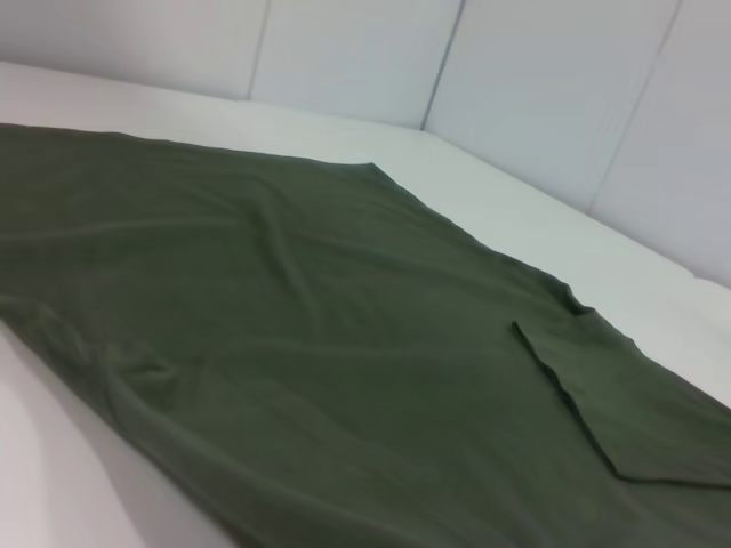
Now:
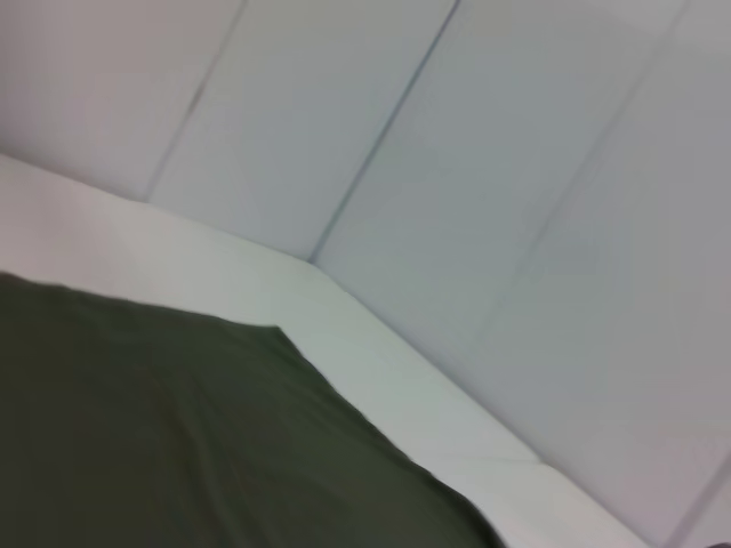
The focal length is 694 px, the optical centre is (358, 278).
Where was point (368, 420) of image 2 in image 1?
[501, 260]
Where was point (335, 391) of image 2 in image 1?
[463, 239]
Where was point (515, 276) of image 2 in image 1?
[642, 91]
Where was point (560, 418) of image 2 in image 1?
[713, 231]
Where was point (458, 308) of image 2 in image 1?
[583, 141]
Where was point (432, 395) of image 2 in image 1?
[568, 232]
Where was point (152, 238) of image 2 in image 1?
[260, 131]
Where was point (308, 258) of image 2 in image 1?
[419, 126]
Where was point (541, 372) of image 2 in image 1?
[686, 187]
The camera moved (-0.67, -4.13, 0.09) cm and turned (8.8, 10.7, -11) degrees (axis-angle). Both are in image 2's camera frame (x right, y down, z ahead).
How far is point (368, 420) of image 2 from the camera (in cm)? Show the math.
In image 1: (501, 260)
Lens distortion: small
Corrected for the turn = (501, 260) rotated by (-8.8, -10.7, 11) degrees = (361, 381)
Parallax in y = 381 - 420 = -39 px
Pixels from centre = 381 - 278 = 103 px
Depth = (focal length * move down - pixels from centre * move ahead) / parallax = (694 * (-4.13) - 103 * 0.09) / (-39) = (-2866.22 - 9.27) / (-39) = -2875.49 / (-39) = 73.7 cm
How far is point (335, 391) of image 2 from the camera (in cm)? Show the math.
In image 1: (463, 239)
Lens distortion: small
Corrected for the turn = (463, 239) rotated by (-8.8, -10.7, 11) degrees = (329, 354)
Parallax in y = 354 - 391 = -37 px
Pixels from centre = 354 - 278 = 76 px
Depth = (focal length * move down - pixels from centre * move ahead) / parallax = (694 * (-4.13) - 76 * 0.09) / (-37) = (-2866.22 - 6.84) / (-37) = -2873.06 / (-37) = 77.7 cm
